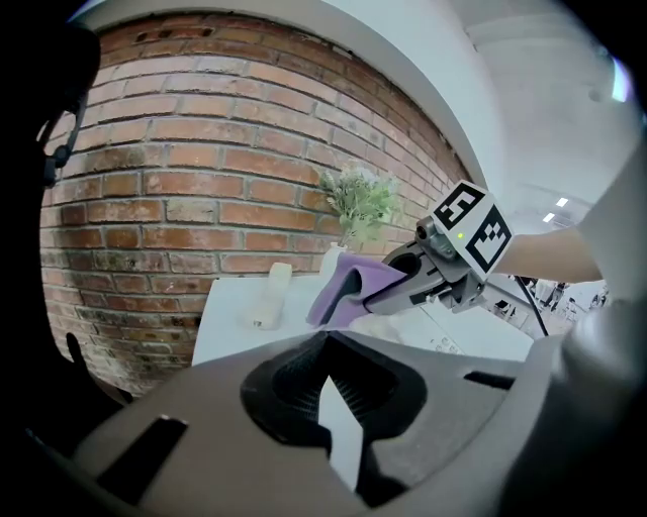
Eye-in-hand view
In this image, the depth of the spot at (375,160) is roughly 42 centimeters.
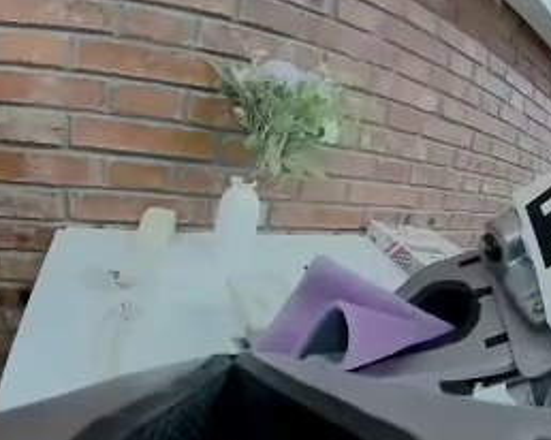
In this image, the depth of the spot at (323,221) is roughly 70 centimeters.
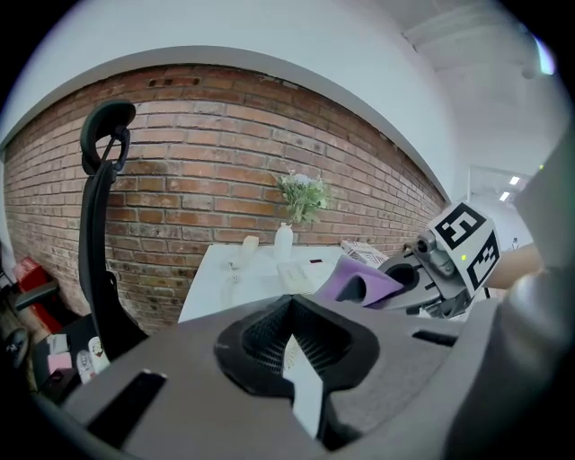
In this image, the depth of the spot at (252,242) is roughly 48 centimeters.
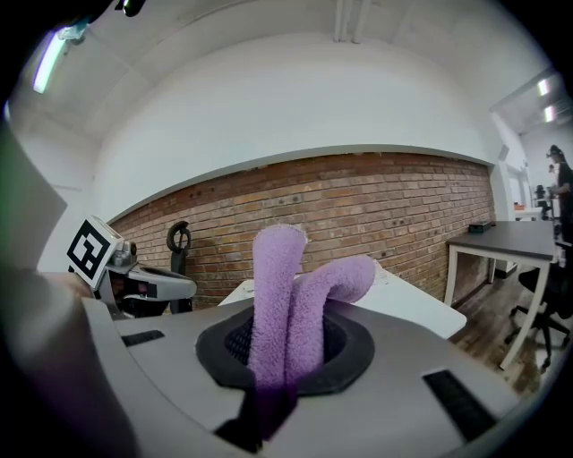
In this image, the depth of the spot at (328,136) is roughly 63 centimeters.
